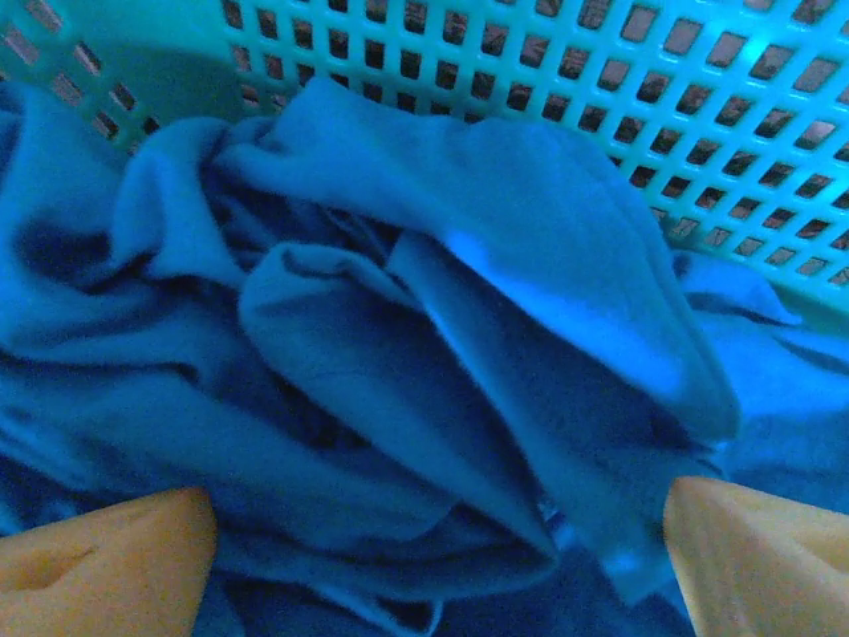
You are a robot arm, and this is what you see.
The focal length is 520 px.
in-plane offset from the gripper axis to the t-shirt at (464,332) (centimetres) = 0.4 right; 3.4 up
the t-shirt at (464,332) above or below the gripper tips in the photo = above
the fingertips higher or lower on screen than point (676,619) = higher
